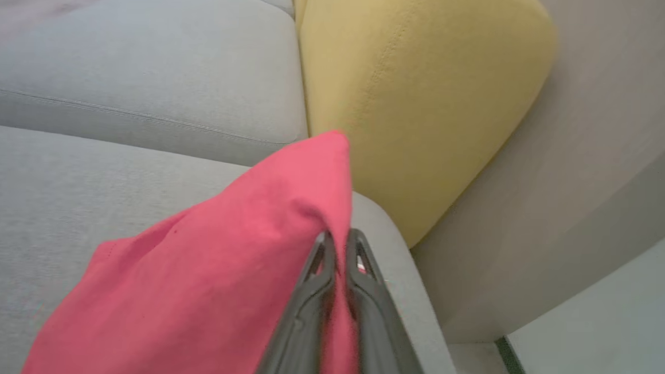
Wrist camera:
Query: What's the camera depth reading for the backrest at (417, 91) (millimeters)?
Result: About 424 mm from the camera.
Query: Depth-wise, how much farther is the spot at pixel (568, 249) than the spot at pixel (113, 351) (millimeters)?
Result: Estimated 282 mm.
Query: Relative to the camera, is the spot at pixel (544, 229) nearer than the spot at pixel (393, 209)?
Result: Yep
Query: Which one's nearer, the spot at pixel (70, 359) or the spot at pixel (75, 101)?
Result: The spot at pixel (70, 359) is nearer the lens.
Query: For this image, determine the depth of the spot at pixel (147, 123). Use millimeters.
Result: Roughly 458 mm from the viewpoint.
